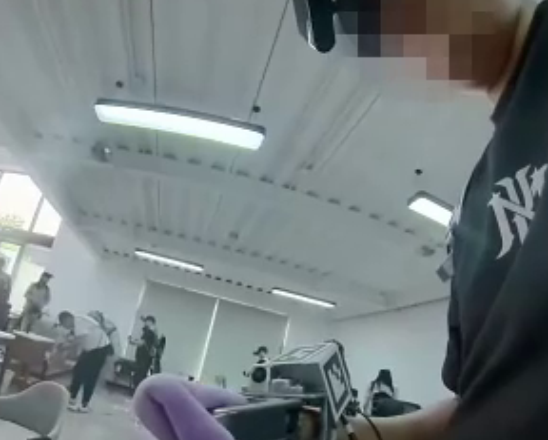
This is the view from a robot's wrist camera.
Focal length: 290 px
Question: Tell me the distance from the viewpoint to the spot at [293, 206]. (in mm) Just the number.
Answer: 2939

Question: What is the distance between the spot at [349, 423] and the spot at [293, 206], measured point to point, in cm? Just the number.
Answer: 270.1

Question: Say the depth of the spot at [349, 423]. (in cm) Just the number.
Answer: 25.9

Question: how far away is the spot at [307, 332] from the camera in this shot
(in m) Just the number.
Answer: 4.806

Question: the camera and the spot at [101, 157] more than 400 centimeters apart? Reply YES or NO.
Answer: NO

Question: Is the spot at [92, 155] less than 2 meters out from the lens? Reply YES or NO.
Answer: NO

